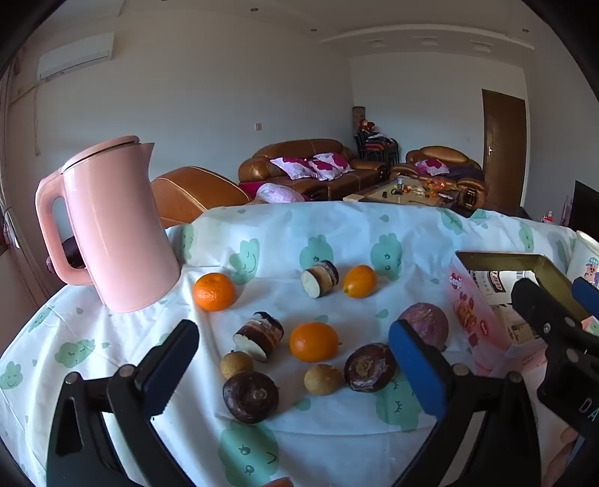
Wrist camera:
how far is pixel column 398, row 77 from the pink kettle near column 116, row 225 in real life Roughly 4834mm.
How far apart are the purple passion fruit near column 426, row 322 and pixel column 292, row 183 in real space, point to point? Roughly 2075mm.
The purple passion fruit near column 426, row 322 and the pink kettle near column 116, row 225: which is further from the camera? The pink kettle.
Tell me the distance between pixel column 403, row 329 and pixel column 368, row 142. Roughly 4174mm.
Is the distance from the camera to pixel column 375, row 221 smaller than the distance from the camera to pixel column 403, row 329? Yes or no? No.
